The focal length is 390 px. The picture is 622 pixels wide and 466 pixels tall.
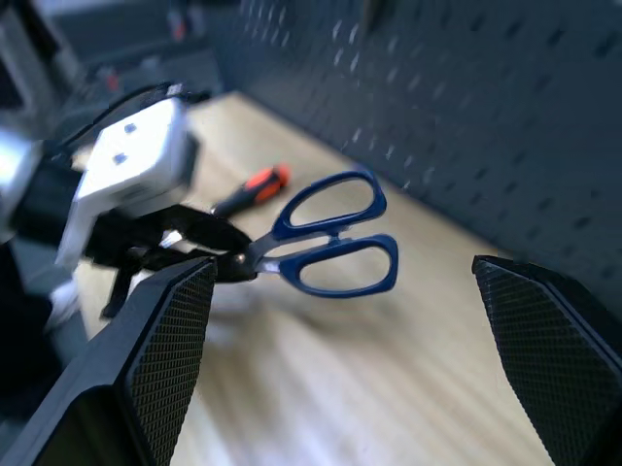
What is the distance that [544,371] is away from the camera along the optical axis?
0.074 metres

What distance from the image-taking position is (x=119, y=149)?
0.604 ft

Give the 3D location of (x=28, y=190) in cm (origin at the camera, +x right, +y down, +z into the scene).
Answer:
(-14.1, -2.1, 19.2)

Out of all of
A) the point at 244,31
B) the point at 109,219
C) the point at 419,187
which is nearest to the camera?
the point at 109,219

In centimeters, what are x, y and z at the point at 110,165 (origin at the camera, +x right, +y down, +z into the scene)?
(-9.2, -3.2, 17.9)

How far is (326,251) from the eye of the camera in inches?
9.59

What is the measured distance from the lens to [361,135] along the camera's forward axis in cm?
38.1

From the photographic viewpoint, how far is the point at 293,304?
29.5 cm

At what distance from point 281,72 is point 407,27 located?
223mm

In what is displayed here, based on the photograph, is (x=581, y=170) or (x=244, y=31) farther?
(x=244, y=31)

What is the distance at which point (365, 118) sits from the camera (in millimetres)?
362

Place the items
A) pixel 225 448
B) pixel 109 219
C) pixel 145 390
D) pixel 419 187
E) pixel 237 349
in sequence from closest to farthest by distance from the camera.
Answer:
1. pixel 145 390
2. pixel 109 219
3. pixel 225 448
4. pixel 237 349
5. pixel 419 187

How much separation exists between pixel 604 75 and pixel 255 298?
10.05 inches

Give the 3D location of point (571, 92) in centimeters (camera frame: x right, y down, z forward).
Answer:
(14.1, -7.4, 20.0)

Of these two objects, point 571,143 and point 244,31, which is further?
point 244,31

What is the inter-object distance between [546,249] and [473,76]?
0.127m

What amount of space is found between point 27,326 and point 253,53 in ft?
2.914

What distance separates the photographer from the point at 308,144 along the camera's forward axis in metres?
0.465

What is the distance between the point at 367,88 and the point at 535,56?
0.153 meters

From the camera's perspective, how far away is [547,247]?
25.7 cm

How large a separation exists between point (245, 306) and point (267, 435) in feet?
0.328

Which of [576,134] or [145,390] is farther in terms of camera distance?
[576,134]

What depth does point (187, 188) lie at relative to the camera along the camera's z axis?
18.3 centimetres
